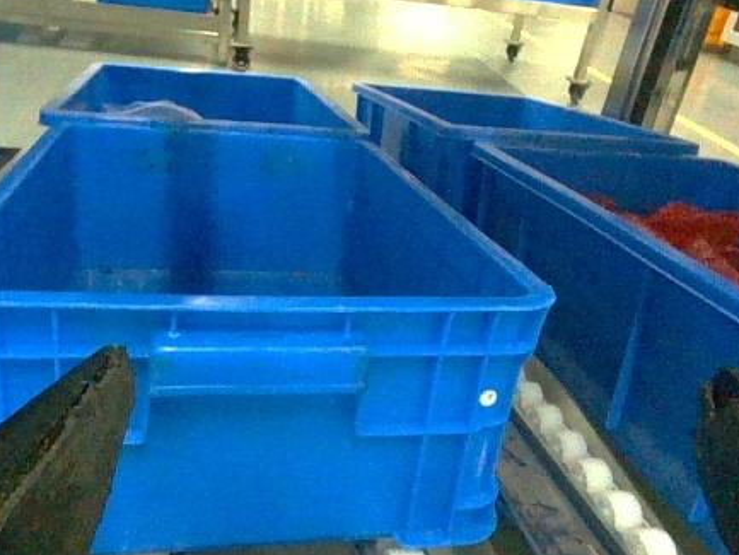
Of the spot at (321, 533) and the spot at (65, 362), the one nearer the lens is the spot at (65, 362).
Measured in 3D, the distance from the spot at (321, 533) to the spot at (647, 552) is 21cm.
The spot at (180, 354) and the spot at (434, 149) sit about 59cm from each other.
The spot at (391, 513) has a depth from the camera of 40cm.
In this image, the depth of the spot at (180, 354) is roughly 31cm.
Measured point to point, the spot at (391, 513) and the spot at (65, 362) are 20cm apart.
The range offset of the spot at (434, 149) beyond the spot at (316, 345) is 51cm.
